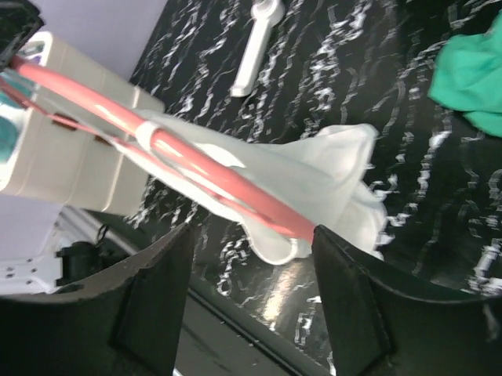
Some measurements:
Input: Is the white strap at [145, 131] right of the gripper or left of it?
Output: left
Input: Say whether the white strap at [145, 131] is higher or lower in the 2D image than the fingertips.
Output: higher
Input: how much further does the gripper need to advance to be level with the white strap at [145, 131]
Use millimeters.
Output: 44 mm
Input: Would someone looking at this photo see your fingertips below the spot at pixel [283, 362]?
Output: no
